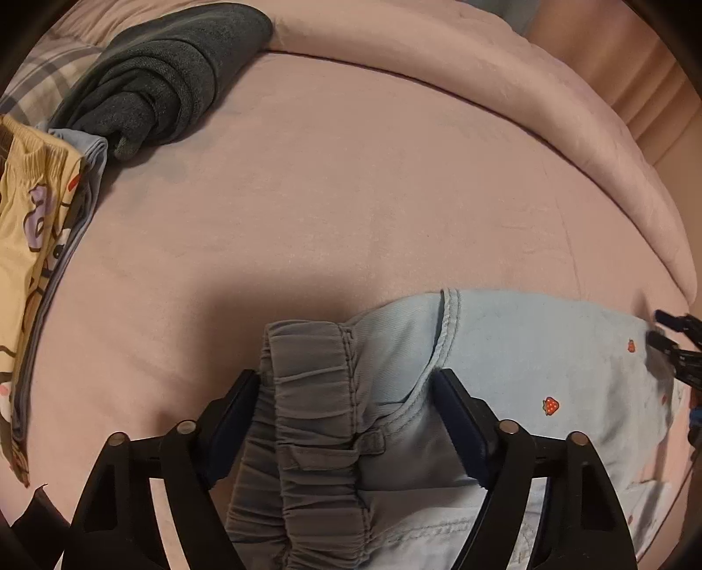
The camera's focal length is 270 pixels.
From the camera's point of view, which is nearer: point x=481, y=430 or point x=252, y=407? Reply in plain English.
The nearer one is point x=481, y=430.
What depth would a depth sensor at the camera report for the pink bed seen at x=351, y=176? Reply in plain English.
I'd estimate 152mm.
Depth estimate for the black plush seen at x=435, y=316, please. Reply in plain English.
I don't see the black plush anywhere in the frame.
